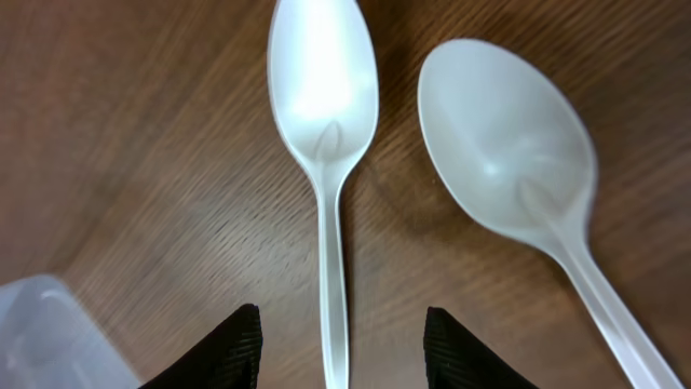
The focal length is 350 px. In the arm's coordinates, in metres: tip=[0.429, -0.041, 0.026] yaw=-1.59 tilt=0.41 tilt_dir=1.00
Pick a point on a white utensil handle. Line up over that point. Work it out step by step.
White utensil handle: at (649, 372)
Where the gripper would land: (377, 267)
Error right in the picture ≈ 0.084 m
Error up in the picture ≈ -0.019 m
Picture right, in the arm's axes = (cos(yaw), sin(yaw)) = (cos(-1.59), sin(-1.59)) = (-0.019, -1.000)
Picture up, in the arm's axes = (-sin(yaw), cos(yaw)) = (1.000, -0.019)
Move = error right × picture right + error up × picture up = 0.084 × (-0.019, -1.000) + (-0.019) × (1.000, -0.019) = (-0.021, -0.084) m
Goal = tip + move = (0.429, -0.041) + (-0.021, -0.084) = (0.408, -0.125) m
Distance to move = √((-0.021)² + (-0.084)²) = 0.087 m
Lined up before the move (within 0.02 m)? 0.087 ≥ 0.02, so no
